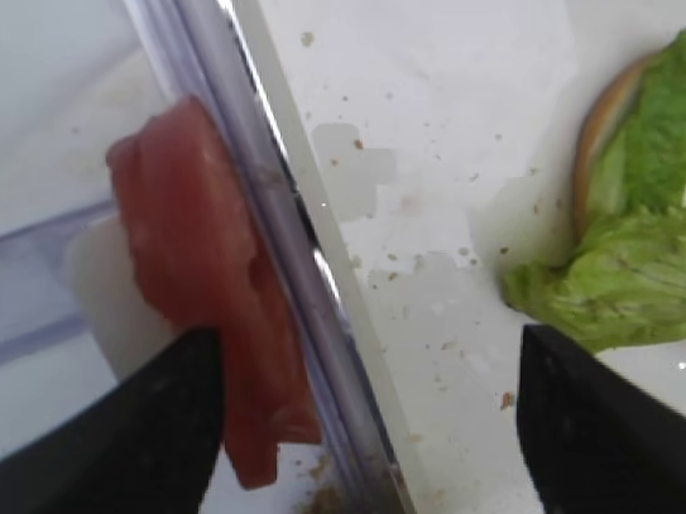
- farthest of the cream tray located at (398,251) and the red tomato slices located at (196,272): cream tray
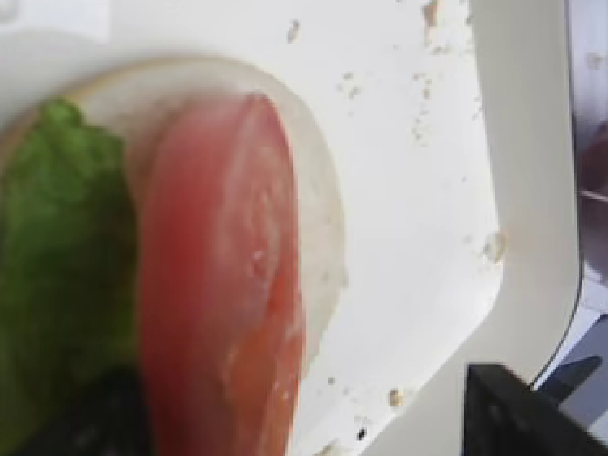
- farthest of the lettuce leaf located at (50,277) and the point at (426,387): point at (426,387)
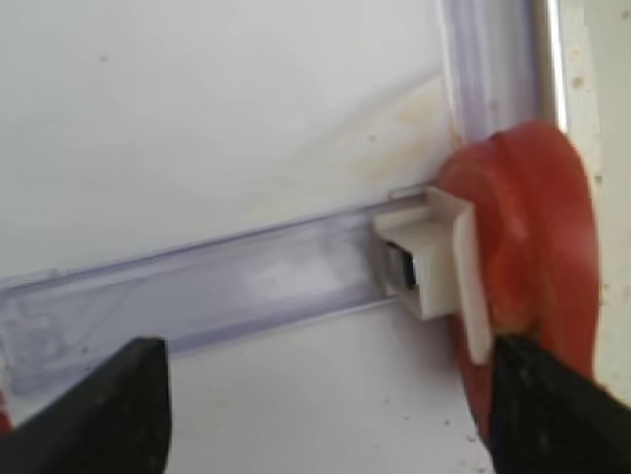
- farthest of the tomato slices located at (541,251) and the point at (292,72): point at (292,72)
